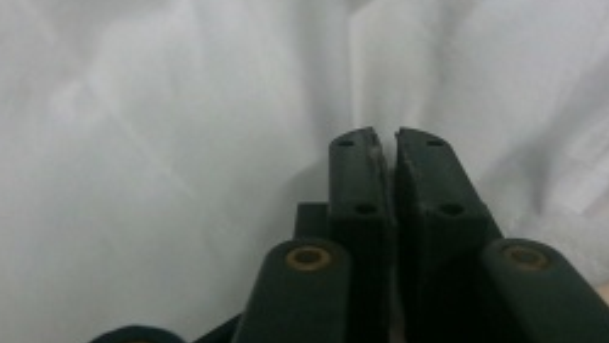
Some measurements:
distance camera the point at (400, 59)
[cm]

15.0 centimeters or so.

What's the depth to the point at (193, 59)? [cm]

The depth is 15.1 centimeters.

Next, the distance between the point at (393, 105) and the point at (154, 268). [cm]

About 7.4 centimeters.

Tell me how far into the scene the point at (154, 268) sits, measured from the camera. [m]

It's 0.130 meters away.

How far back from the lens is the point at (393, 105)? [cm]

Somewhere near 14.3 centimeters.

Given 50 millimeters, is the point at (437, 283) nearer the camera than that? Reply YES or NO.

NO

